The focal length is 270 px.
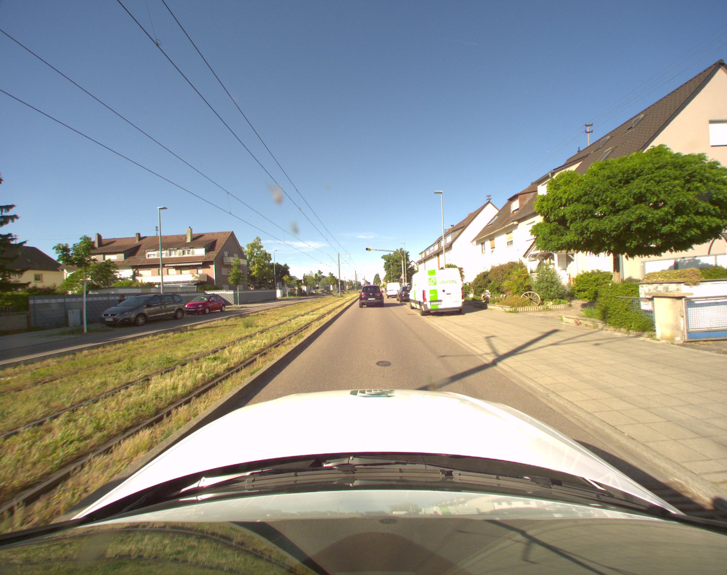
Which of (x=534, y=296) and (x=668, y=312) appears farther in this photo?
(x=534, y=296)

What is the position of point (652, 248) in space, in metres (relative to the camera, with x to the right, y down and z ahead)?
(8.32, -1.07, 7.97)

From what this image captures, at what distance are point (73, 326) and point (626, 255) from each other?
25.4 m

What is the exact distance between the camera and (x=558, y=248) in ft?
26.9

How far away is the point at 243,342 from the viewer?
8080mm

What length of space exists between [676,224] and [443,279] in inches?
299

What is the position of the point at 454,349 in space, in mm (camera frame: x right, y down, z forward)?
(2082, 1514, 6615)

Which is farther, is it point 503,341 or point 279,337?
point 279,337

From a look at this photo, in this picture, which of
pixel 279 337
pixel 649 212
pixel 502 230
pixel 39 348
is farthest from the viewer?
pixel 502 230

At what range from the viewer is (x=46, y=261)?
50493 millimetres

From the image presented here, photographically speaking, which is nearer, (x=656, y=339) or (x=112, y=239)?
(x=656, y=339)

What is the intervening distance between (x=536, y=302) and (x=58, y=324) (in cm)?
2483

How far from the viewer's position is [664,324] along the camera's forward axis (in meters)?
5.71

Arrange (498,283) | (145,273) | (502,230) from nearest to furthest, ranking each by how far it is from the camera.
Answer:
(498,283), (502,230), (145,273)

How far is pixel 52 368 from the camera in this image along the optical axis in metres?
6.10

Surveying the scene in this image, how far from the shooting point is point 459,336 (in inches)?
317

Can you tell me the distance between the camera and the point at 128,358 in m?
6.68

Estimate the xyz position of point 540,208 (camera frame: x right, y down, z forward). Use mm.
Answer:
(5161, -2297, 8169)

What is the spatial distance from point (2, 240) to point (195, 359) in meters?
40.1

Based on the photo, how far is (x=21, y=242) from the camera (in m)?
29.2

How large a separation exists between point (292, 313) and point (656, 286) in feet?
53.0

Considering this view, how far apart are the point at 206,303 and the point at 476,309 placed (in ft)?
64.8

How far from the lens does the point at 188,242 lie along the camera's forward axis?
43922 mm
